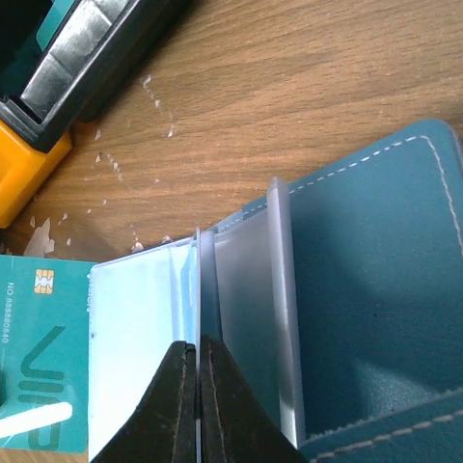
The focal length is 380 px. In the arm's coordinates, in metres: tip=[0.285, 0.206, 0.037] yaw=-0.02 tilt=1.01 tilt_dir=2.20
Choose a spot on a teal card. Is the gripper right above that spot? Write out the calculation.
Teal card: pixel (35, 301)
Spot straight below the gripper: (263, 358)
Gap right in the image: about -0.098 m
Gap up in the image: about 0.023 m
Image right, in the arm's axes = (cos(yaw), sin(yaw)) = (cos(-0.02), sin(-0.02)) = (1.000, -0.020)
Image up, in the arm's axes = (-sin(yaw), cos(yaw)) = (0.020, 1.000)
Move = gap right * image right + gap up * image up = -0.098 * (1.000, -0.020) + 0.023 * (0.020, 1.000) = (-0.098, 0.025) m
Target = tip + move = (0.285, 0.206) + (-0.098, 0.025) = (0.187, 0.231) m
Distance to move = sqrt((-0.098)^2 + 0.025^2) = 0.101 m
Lined up (within 0.02 m)? 0.101 >= 0.02, so no
